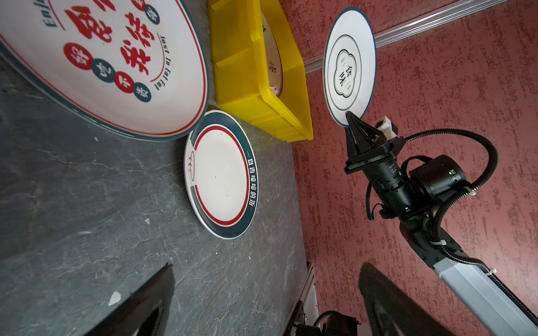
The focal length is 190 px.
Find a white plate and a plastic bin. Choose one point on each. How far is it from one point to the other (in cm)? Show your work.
White plate: pixel (221, 169), depth ≈ 29.6 cm
Plastic bin: pixel (245, 97), depth ≈ 28.7 cm
Difference in the image plane ≈ 11.0 cm
Depth difference = 29.6 - 28.7 = 0.9 cm
Total distance = sqrt(difference in the image plane^2 + depth difference^2) = sqrt(11.0^2 + 0.9^2) = 11.0 cm
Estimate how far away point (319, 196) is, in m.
0.749
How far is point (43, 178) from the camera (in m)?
0.126
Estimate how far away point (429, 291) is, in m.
0.605
